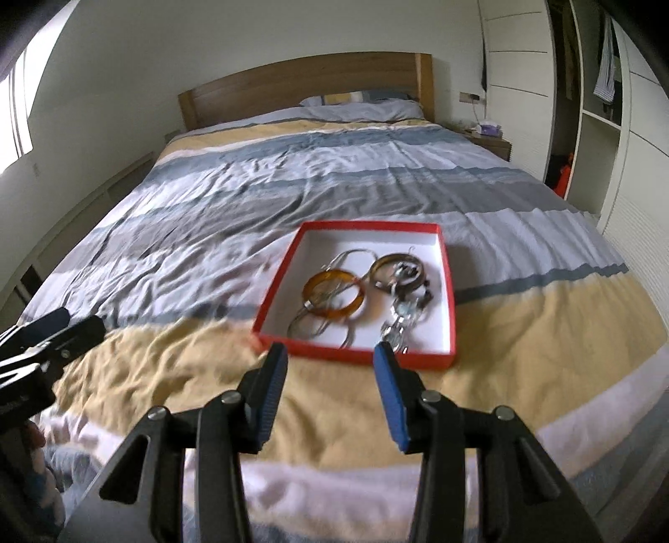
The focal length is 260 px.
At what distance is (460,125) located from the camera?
152.5cm

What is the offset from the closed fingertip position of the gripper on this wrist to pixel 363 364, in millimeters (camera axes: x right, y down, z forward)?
(31, 46, 113)

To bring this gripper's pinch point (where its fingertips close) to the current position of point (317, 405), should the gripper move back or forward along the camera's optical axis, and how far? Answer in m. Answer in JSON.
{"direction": "forward", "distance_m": 0.087}

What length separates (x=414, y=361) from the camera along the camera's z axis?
22.1 cm

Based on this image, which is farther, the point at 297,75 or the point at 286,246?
the point at 297,75

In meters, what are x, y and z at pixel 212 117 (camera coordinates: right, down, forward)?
(-0.868, -1.204, 1.465)

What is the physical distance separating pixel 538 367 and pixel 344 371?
217mm

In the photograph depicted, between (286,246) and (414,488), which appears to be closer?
(414,488)

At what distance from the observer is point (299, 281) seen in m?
0.343

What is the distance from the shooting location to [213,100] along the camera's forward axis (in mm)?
1375

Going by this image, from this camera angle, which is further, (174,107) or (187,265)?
(174,107)

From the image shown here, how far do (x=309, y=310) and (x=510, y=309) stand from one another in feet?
0.823

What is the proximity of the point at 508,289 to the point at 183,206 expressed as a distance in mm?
767

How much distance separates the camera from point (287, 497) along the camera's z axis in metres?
0.147

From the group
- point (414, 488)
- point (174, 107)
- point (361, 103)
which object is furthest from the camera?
point (174, 107)

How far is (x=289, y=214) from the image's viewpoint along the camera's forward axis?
487mm

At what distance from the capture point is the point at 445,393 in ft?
0.684

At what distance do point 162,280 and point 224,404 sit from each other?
15.68 inches

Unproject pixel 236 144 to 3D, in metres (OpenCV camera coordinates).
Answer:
(-0.496, -0.727, 1.157)

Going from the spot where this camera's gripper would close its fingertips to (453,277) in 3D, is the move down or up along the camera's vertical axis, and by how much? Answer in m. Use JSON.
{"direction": "up", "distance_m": 0.042}

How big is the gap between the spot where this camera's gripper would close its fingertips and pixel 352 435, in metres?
0.115

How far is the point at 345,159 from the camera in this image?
0.720 m

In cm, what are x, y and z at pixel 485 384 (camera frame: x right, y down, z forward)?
(15.3, 10.2, 20.6)

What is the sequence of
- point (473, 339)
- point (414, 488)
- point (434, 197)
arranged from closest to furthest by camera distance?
point (414, 488)
point (473, 339)
point (434, 197)

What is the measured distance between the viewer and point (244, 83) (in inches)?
51.94

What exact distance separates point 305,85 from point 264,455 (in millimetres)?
1885

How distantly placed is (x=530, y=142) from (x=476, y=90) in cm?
66.4
